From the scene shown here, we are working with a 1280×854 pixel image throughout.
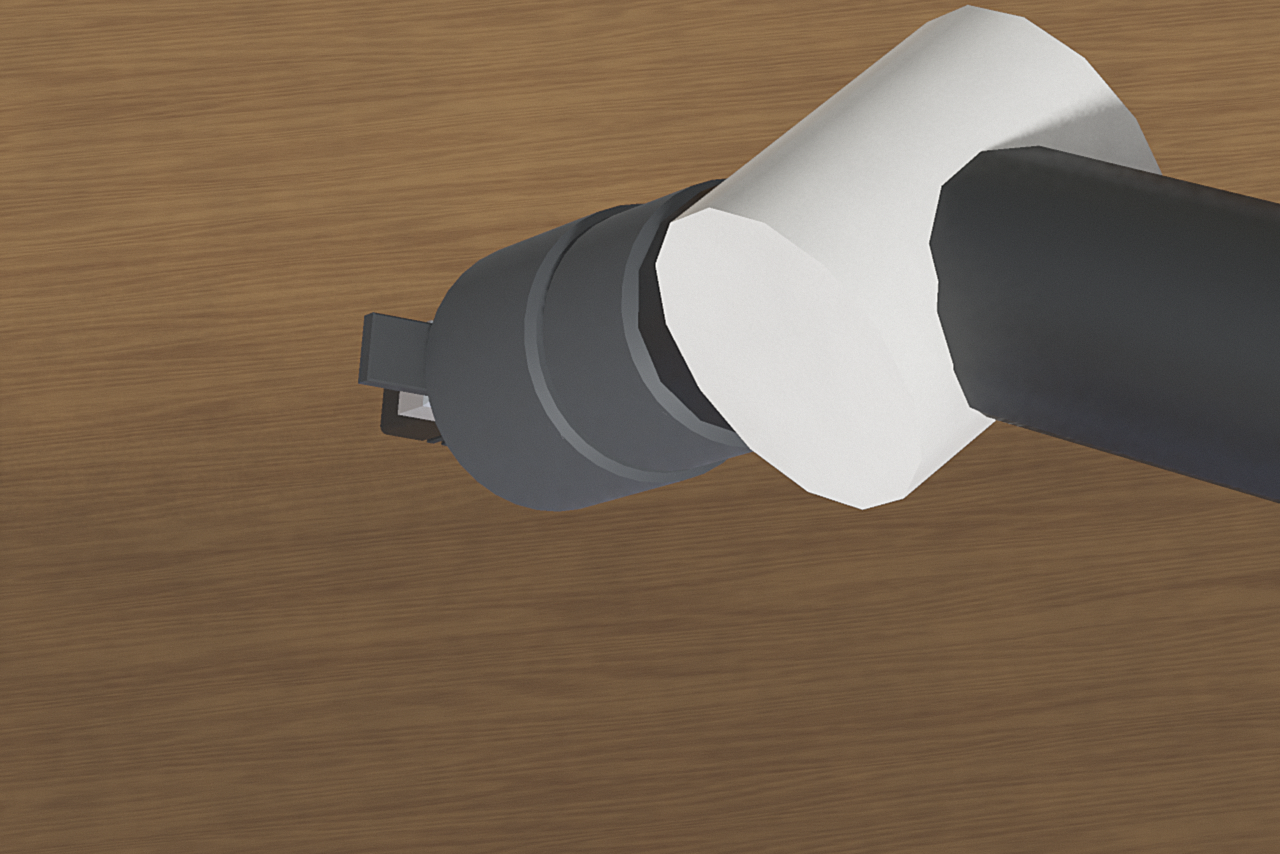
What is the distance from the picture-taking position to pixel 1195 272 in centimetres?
95.1

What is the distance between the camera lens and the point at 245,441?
2590 millimetres

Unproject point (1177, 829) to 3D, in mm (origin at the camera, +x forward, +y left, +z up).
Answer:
(2448, -255, -191)

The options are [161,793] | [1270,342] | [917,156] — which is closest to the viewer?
[1270,342]

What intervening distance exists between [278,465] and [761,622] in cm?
25.9

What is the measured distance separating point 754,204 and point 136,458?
1608 millimetres

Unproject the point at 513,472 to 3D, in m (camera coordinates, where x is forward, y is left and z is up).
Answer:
(1.153, 0.028, -0.010)

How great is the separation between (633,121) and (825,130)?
5.650 ft

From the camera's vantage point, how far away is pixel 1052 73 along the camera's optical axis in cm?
101.9

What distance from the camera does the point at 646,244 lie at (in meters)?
1.087

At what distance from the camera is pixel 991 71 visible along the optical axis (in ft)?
3.343

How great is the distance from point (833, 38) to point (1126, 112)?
69.29 inches

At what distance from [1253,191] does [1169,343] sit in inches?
69.90

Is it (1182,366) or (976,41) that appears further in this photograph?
(976,41)

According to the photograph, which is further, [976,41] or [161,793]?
[161,793]

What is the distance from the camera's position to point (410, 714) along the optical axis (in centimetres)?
248.4

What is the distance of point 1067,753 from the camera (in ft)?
8.121

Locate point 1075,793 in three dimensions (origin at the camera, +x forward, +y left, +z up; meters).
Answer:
(2.460, -0.208, -0.175)

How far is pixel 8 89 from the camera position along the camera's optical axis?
2.741m

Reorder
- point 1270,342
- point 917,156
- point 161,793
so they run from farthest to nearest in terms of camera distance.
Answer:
point 161,793
point 917,156
point 1270,342

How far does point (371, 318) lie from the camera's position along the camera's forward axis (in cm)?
116.6

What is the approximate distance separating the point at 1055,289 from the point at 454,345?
0.717ft
